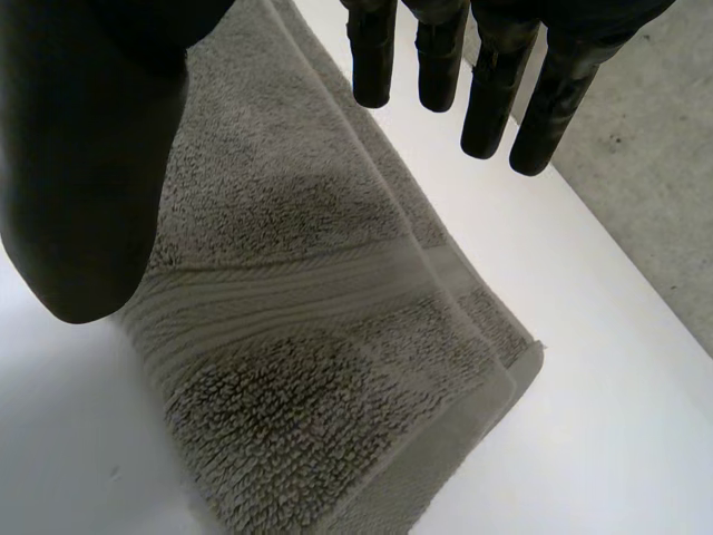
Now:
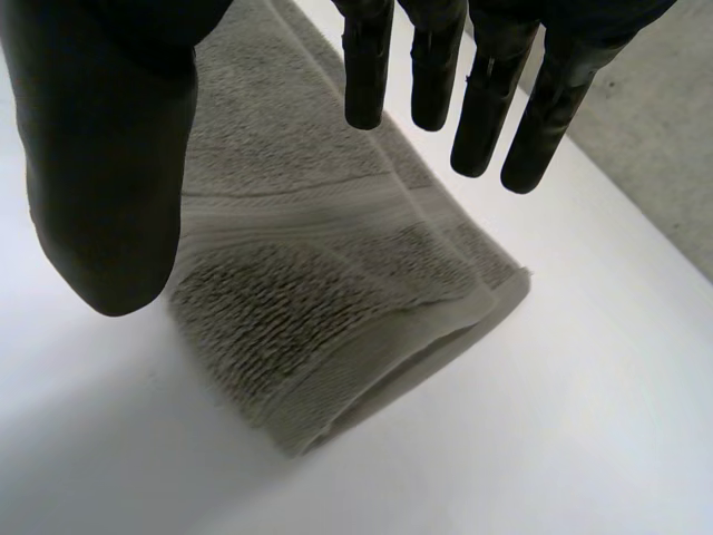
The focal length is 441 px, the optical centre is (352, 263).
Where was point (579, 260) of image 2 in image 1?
[586, 326]
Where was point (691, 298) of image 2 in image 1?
[687, 366]
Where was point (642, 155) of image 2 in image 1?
[643, 214]
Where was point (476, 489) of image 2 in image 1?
out of view
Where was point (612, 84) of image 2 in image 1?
[618, 140]
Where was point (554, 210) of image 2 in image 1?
[560, 269]
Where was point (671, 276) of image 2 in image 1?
[668, 342]
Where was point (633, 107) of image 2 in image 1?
[638, 165]
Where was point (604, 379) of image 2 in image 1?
[614, 467]
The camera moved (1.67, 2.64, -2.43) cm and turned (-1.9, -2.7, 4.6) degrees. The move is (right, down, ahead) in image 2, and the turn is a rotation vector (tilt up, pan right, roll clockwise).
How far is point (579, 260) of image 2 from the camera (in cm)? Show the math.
In image 1: (586, 326)
Lens distortion: small
With the camera's turn undone = (586, 326) rotated by (1.9, 2.7, -4.6) degrees = (616, 292)
Parallax in x = 616 − 579 = 37 px
Pixels from centre = 616 − 352 = 264 px
Depth = (focal length × move right − pixels from centre × move ahead) / parallax = (441 × 1.67 − 264 × (-2.43)) / 37 = (736.47 − (-641.52)) / 37 = 1377.99 / 37 = 37.2 cm
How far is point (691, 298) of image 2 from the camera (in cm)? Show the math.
In image 1: (687, 366)
Lens distortion: small
With the camera's turn undone = (687, 366) rotated by (1.9, 2.7, -4.6) degrees = (726, 326)
Parallax in x = 726 − 691 = 35 px
Pixels from centre = 726 − 352 = 374 px
Depth = (focal length × move right − pixels from centre × move ahead) / parallax = (441 × 1.67 − 374 × (-2.43)) / 35 = (736.47 − (-908.82)) / 35 = 1645.29 / 35 = 47.0 cm
